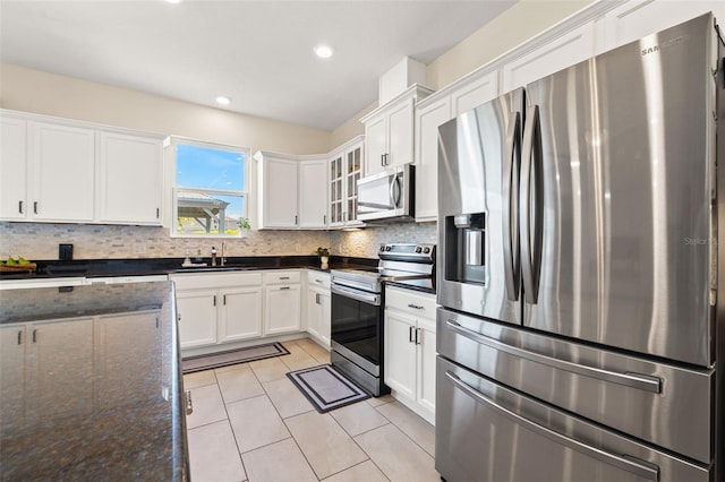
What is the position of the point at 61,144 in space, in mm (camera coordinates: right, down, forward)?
(-2785, -897, 3043)

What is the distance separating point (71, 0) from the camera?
229cm

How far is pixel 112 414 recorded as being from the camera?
1.51ft

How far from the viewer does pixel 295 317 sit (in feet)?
12.9

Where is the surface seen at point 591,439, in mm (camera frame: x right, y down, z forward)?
(776, 672, 1111)

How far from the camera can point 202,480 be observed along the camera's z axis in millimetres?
1694

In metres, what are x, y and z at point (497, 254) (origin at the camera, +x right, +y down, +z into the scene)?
(0.59, 0.06, 1.42)

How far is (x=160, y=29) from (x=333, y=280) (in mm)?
2504

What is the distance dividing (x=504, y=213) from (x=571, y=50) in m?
1.01

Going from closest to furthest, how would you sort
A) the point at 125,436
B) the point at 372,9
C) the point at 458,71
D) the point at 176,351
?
the point at 125,436 < the point at 176,351 < the point at 372,9 < the point at 458,71

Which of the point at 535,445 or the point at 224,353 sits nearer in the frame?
the point at 535,445

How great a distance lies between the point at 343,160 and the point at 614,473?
3.47 m

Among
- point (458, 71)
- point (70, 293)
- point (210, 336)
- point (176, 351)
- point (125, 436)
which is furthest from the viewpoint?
point (210, 336)

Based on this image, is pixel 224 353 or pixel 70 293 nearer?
pixel 70 293

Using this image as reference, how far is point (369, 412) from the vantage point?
2365 mm

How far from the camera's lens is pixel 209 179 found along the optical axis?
4.11m

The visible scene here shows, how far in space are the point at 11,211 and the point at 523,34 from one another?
14.3ft

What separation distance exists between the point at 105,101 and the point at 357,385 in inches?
151

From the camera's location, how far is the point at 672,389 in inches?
38.2

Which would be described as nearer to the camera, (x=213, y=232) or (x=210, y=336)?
(x=210, y=336)

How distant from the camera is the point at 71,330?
2.91 ft

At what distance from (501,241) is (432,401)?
123 cm

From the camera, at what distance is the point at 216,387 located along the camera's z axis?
2.75 m
